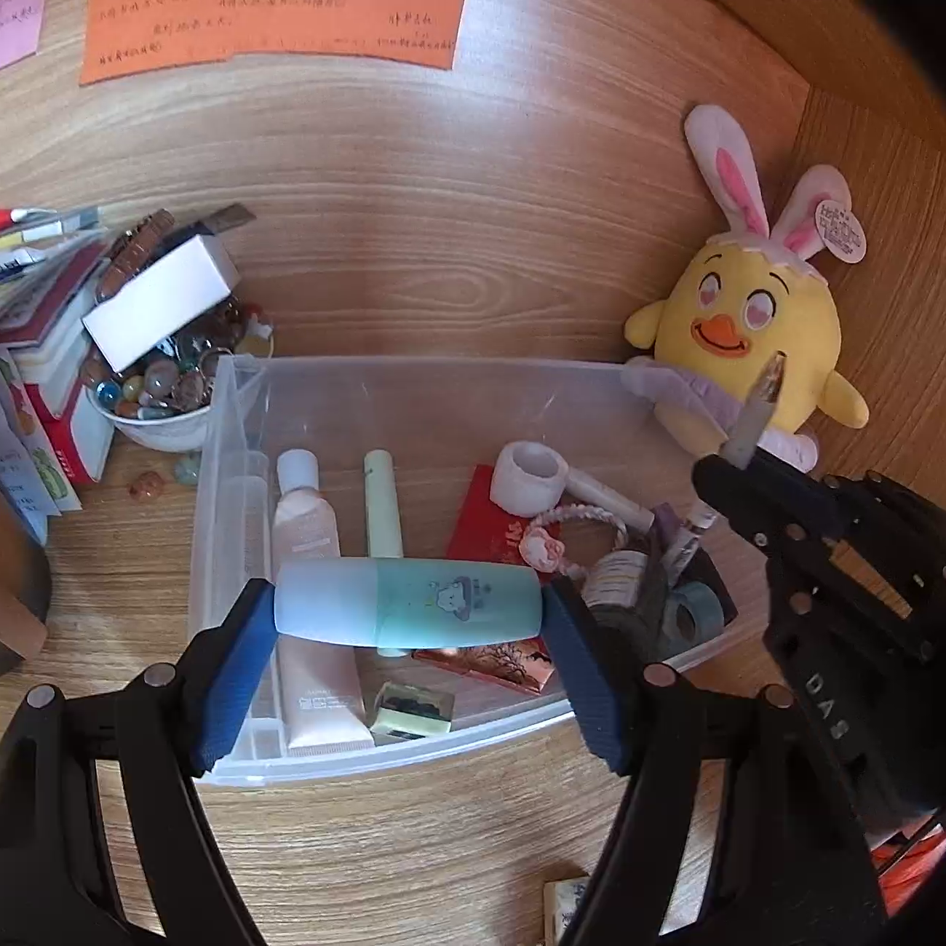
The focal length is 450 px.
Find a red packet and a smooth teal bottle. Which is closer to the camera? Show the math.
Red packet: at (488, 525), depth ≈ 22.3 cm
Smooth teal bottle: at (408, 605), depth ≈ 11.0 cm
Comparison: 11.0 < 22.3
Answer: smooth teal bottle
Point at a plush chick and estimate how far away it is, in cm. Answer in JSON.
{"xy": [750, 343], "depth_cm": 22.2}
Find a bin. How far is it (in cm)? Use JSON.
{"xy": [412, 368], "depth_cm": 20.2}
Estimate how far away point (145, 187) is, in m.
0.185
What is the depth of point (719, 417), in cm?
22.9
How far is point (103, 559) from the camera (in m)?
0.187
